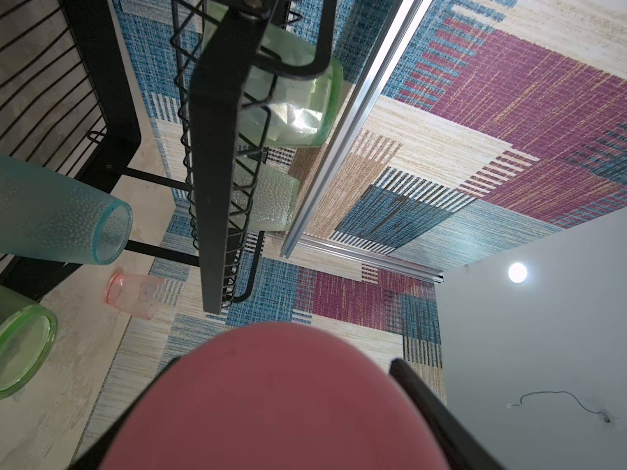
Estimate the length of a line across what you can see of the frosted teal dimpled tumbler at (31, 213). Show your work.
Physical size ≈ 7.3 cm
Endpoints: (23, 256), (41, 167)
Size in pixels = √((41 − 23)² + (256 − 167)²) = 91 px
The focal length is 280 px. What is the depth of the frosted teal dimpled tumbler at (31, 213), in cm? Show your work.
Distance from the camera = focal length × physical size ÷ size in pixels = 280 × 7.3 ÷ 91 = 22.5 cm
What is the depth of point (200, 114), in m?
0.10
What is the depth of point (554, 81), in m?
0.38
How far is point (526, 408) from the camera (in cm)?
131.1
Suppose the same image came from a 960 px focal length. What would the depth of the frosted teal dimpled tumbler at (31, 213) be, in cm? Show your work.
Distance from the camera = focal length × physical size ÷ size in pixels = 960 × 7.3 ÷ 91 = 77.0 cm
